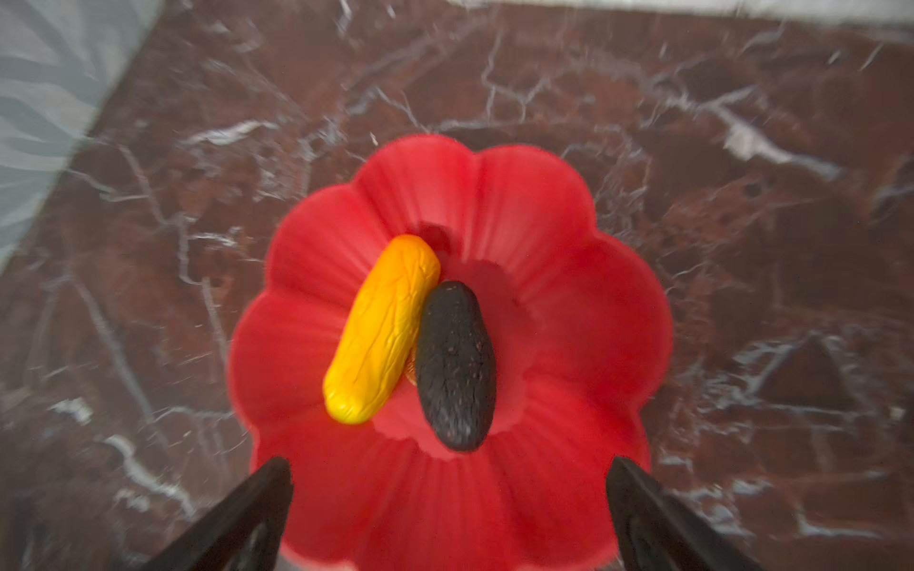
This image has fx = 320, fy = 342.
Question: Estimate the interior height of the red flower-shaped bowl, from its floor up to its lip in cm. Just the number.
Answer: 4.9

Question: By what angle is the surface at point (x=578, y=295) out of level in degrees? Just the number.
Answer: 54

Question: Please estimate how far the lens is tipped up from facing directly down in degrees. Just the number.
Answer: 19

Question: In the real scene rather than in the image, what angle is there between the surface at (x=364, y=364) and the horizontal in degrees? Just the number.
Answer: 24

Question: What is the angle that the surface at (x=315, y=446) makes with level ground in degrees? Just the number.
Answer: 39

